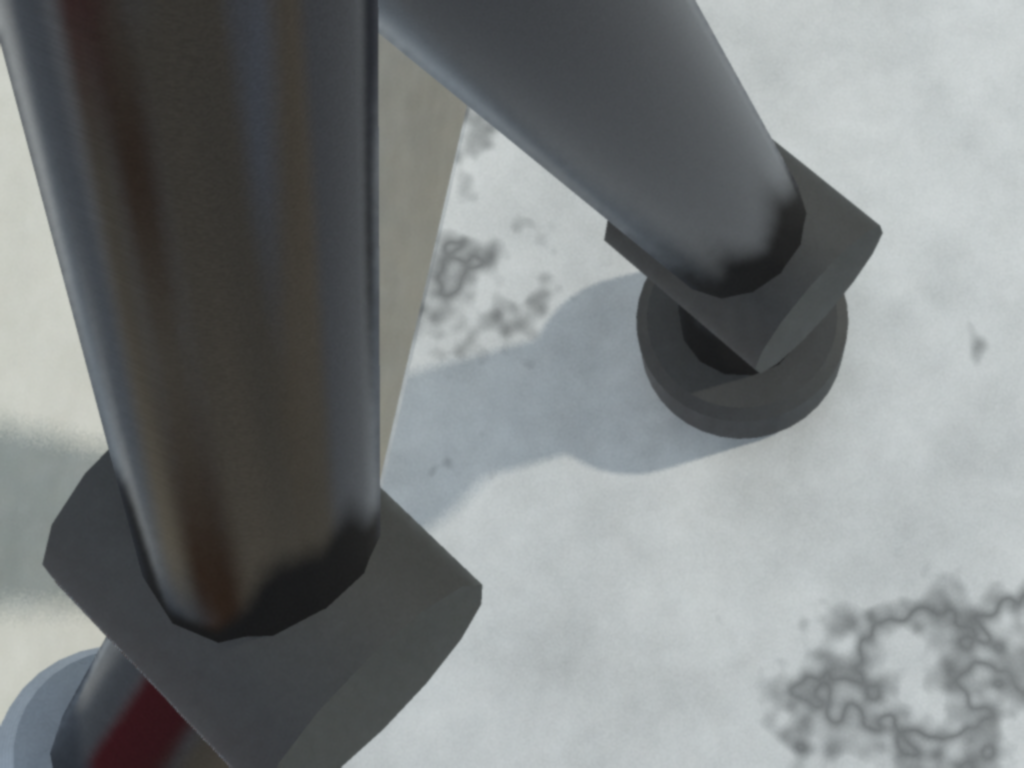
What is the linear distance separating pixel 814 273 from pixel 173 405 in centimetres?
27.3

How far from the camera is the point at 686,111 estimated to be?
301 mm

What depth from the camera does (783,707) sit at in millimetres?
571

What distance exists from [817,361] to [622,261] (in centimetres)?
9.2

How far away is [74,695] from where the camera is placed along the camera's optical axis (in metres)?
0.346

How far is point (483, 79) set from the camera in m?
0.244

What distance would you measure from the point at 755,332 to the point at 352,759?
0.745ft

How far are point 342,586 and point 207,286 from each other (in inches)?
3.73

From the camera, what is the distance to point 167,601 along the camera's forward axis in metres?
0.280

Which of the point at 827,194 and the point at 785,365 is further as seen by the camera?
the point at 785,365

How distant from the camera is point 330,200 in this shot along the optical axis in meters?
0.198

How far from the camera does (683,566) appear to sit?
0.588 meters

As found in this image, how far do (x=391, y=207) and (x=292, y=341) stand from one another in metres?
0.714

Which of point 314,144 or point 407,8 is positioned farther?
point 407,8

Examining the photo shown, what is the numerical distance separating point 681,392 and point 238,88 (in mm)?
407

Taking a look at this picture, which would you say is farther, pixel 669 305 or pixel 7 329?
pixel 669 305

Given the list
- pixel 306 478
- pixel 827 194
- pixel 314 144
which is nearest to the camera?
pixel 314 144

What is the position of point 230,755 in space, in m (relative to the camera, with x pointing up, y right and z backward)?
(-0.065, -0.050, -0.290)

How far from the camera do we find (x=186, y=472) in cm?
23.6

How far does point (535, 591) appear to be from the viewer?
59.2 cm

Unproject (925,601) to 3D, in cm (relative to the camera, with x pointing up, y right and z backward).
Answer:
(-7.6, 14.4, -57.4)

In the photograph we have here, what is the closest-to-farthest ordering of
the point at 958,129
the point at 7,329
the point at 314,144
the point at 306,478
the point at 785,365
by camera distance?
1. the point at 314,144
2. the point at 306,478
3. the point at 7,329
4. the point at 785,365
5. the point at 958,129

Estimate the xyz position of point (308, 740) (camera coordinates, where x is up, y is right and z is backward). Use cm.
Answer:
(-6.2, -3.5, -28.6)
